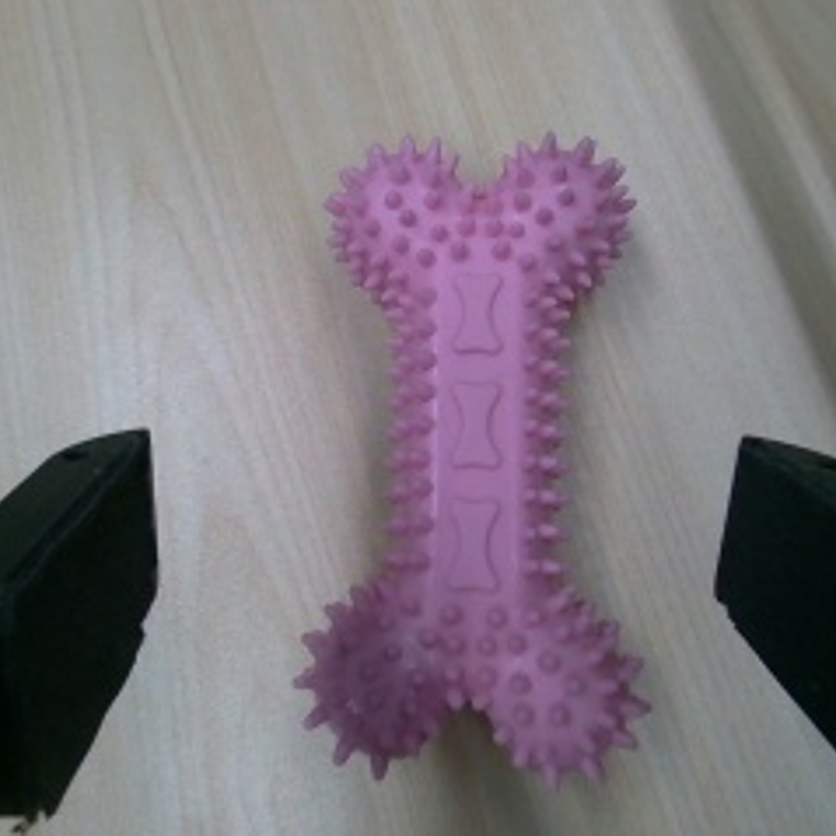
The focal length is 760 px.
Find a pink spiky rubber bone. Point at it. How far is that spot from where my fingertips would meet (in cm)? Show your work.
Where the fingertips would meet: at (422, 460), depth: about 11.2 cm
Pink spiky rubber bone: at (470, 631), depth: about 12.6 cm
Ahead = object depth - fingertip depth = 12.6 - 11.2 = 1.4 cm
Right of the fingertips: about 0.9 cm
Down from the fingertips: about 2.9 cm
Straight-line distance = sqrt(ahead^2 + right^2 + down^2) = sqrt(1.4^2 + 0.9^2 + 2.9^2) = 3.3 cm
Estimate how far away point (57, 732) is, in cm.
7.0
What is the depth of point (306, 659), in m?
0.155
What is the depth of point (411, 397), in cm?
13.9
